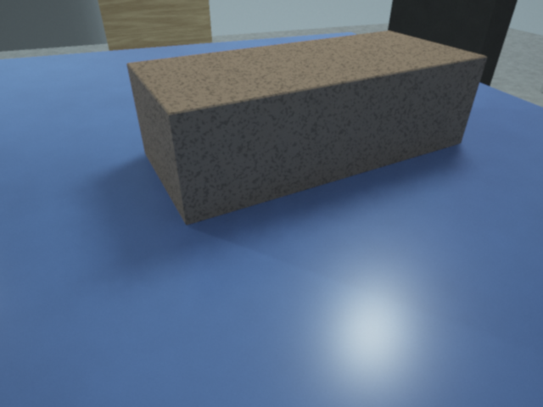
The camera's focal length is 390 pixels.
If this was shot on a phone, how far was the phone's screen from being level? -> 55°
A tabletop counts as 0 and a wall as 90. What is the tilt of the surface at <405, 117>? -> 90°
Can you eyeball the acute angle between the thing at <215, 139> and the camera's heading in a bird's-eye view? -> 62°
